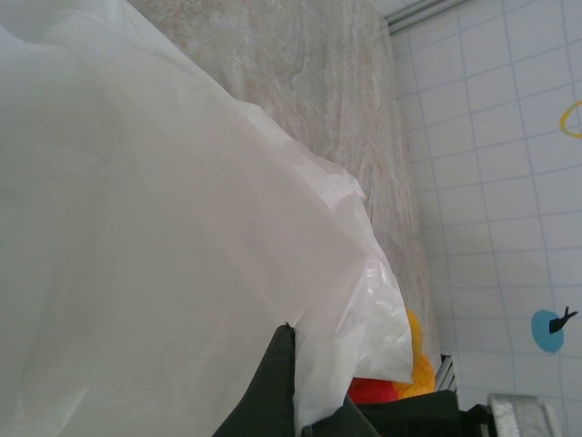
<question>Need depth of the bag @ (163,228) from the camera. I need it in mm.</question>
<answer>238</answer>
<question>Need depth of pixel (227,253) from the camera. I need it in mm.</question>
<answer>281</answer>
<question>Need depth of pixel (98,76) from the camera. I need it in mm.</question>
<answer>216</answer>
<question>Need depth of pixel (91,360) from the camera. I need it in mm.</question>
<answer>194</answer>
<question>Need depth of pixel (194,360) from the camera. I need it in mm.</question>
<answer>245</answer>
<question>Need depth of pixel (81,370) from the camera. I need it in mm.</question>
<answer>189</answer>
